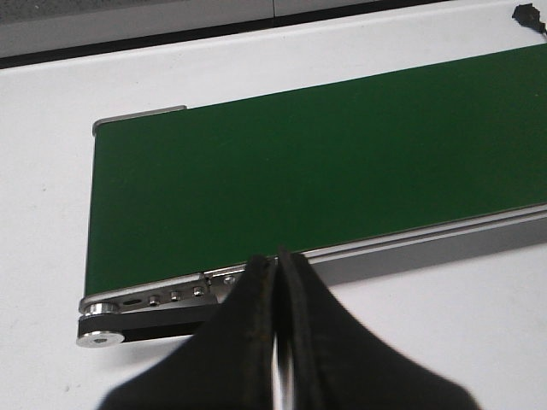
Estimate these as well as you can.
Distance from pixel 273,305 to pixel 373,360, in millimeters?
33 mm or so.
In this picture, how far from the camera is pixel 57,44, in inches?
That's 20.0 in.
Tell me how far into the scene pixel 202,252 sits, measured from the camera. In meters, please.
That's 0.282 m.
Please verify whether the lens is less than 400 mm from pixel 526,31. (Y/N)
N
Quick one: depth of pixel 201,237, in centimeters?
That's 28.9 cm.
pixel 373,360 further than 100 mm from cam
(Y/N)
N
